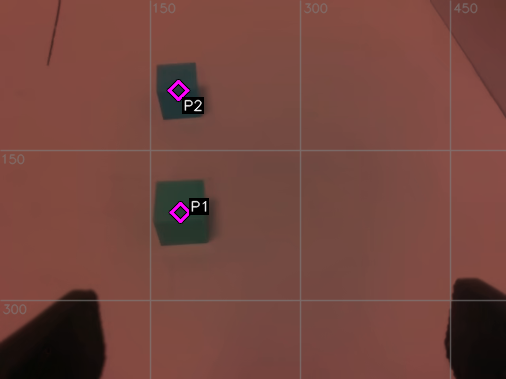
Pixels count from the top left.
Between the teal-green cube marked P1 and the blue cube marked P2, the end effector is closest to the teal-green cube.
